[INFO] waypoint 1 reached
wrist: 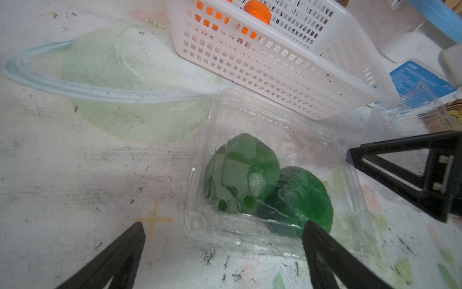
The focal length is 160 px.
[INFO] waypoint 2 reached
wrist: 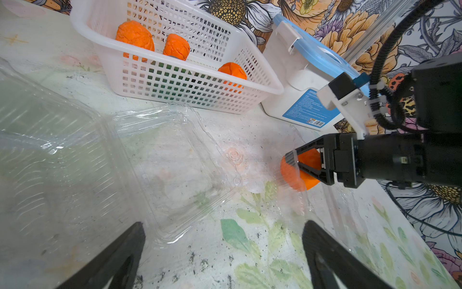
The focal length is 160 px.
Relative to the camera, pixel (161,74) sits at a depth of 24.7 centimetres.
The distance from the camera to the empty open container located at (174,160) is 24.8 centimetres.
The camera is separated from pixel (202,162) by 26.8 centimetres.
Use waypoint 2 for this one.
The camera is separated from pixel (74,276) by 6.1 centimetres.
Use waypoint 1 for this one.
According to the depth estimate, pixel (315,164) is 24.8 centimetres from the camera.
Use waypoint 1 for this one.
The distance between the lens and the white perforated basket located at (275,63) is 20.6 centimetres.
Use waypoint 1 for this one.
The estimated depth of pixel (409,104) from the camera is 39.7 centimetres.
